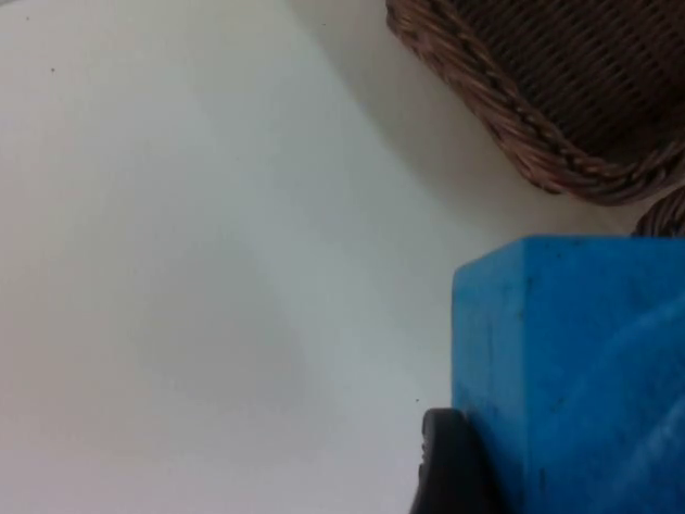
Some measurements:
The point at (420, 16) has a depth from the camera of 11.2 inches.
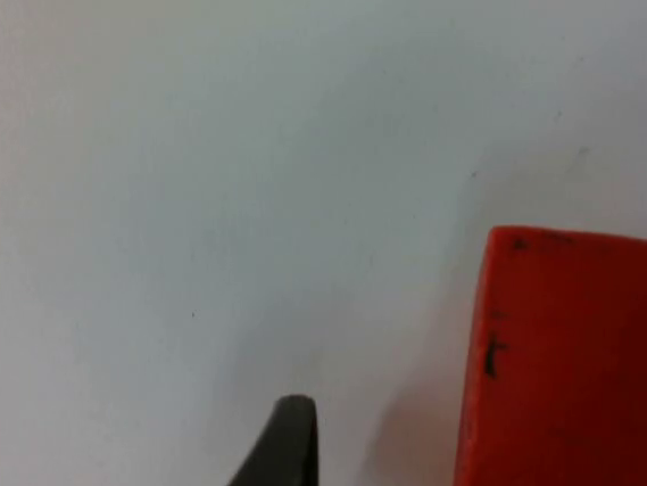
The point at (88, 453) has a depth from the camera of 5.8 inches.
